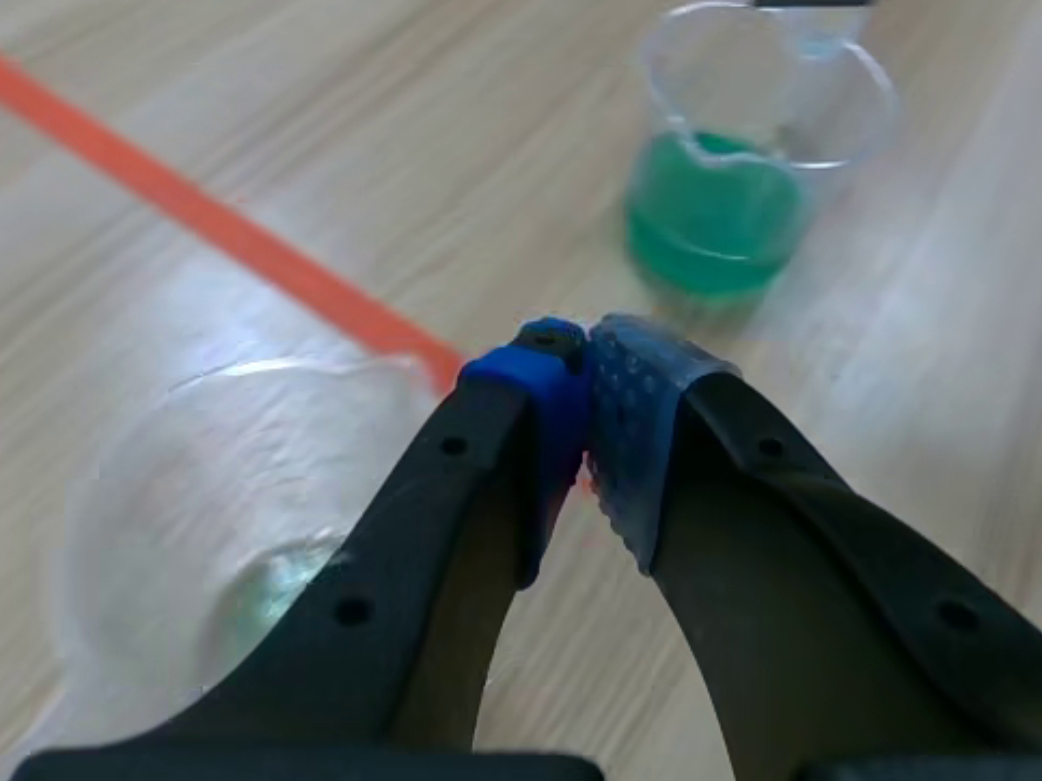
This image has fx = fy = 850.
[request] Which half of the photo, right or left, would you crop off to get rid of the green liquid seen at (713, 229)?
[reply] right
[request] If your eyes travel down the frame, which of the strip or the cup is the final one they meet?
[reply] the strip
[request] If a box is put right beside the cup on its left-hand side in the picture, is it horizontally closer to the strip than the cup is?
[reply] yes
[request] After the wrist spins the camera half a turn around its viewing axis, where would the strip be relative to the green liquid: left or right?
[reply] right
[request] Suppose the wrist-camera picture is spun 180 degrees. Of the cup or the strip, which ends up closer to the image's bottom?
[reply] the cup
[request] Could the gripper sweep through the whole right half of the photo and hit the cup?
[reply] yes
